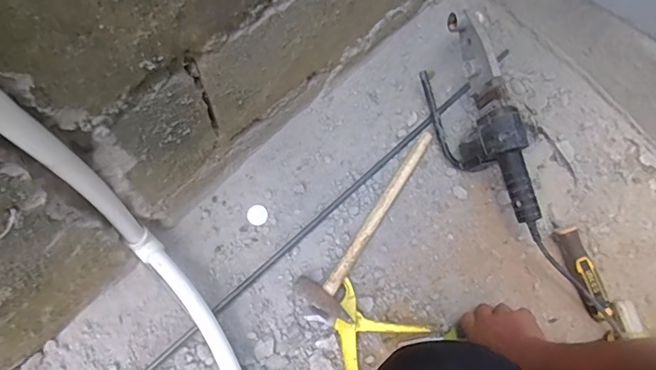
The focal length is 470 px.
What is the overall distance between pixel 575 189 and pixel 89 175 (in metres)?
0.68

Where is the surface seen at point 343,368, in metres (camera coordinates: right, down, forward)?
(0.023, 0.263, 0.677)

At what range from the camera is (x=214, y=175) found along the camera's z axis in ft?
2.29

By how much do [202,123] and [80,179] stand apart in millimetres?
151

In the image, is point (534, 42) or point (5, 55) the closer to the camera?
point (5, 55)

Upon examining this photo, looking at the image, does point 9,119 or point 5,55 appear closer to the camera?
point 5,55

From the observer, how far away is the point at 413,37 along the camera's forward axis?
2.704 feet

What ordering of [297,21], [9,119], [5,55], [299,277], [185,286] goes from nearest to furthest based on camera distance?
[5,55] → [9,119] → [297,21] → [185,286] → [299,277]

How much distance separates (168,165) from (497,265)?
0.50 meters

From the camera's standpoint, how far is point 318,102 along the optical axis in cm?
76.8

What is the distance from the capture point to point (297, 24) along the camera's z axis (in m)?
0.55

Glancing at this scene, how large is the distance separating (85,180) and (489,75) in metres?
0.54

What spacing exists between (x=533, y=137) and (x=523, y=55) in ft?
0.55

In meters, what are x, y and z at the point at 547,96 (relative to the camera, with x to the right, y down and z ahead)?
(0.362, -0.145, 0.778)

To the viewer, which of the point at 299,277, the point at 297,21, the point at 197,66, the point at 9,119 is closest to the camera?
the point at 9,119

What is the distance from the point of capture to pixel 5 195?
15.61 inches

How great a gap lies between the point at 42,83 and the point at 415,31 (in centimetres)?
62.6

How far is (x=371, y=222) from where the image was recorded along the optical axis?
2.308 ft

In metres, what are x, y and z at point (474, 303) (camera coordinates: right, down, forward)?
(0.221, 0.178, 0.711)

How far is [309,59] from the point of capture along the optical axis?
649 mm

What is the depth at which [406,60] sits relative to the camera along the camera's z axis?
2.696ft

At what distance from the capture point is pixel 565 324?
70.3 centimetres

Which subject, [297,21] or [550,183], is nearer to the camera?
[297,21]
